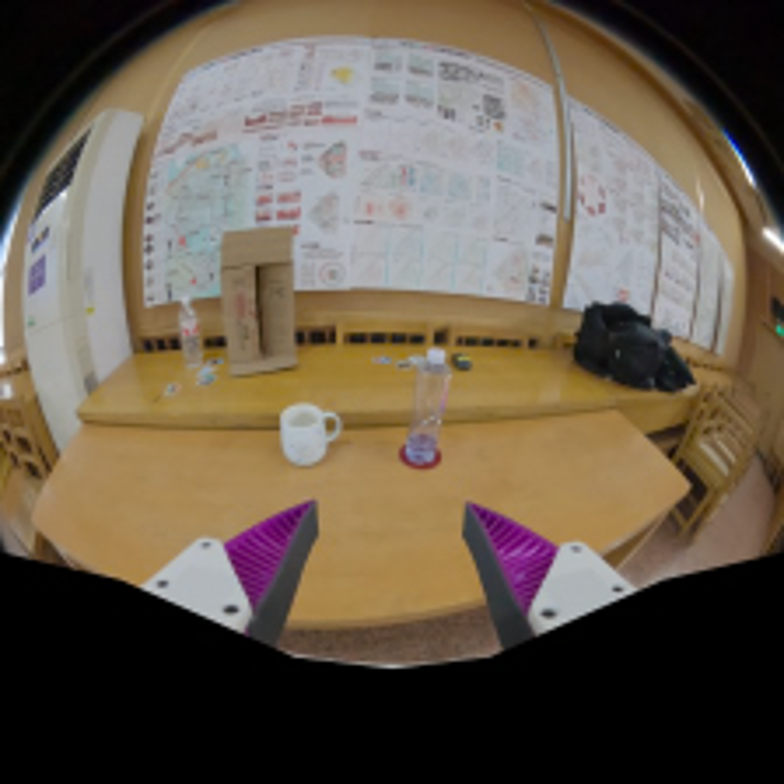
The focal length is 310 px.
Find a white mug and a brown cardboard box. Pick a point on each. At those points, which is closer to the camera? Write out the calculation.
White mug: at (302, 432), depth ~ 54.0 cm
Brown cardboard box: at (257, 264), depth ~ 75.3 cm
Compare the depths: 54.0 < 75.3
Closer: white mug
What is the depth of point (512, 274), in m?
1.09
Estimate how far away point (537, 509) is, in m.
0.52
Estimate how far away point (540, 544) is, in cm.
10.1
